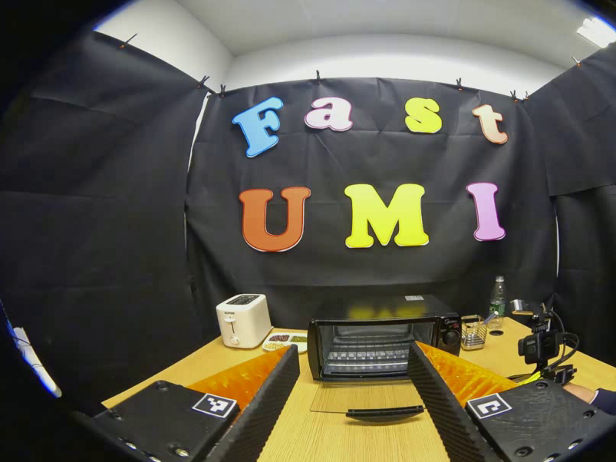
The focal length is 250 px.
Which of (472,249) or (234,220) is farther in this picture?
(234,220)

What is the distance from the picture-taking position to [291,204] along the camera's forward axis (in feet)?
3.161

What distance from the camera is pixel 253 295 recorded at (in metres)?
0.765

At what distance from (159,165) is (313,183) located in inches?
25.54

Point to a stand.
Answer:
(541,344)

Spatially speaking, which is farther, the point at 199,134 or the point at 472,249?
the point at 199,134

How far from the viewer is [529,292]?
2.245ft

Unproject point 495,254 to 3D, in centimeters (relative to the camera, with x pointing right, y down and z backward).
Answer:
(74.7, 10.2, -77.3)

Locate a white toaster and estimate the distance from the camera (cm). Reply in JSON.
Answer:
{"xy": [243, 319], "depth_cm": 61.8}

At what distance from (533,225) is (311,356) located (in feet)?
3.469

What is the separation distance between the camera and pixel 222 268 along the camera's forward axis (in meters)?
0.955

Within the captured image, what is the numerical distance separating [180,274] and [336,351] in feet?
2.321

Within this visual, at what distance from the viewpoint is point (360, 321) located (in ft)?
1.376

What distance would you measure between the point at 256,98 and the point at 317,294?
1088mm

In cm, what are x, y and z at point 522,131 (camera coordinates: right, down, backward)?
(104.8, -61.7, -78.7)

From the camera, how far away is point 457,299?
0.786 m

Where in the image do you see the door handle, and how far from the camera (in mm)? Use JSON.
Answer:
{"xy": [384, 413], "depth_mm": 270}

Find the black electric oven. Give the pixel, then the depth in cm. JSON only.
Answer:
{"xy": [380, 336], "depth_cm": 58.3}

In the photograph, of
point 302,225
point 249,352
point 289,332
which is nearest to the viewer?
point 249,352

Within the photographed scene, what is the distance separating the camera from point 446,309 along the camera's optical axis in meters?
0.428
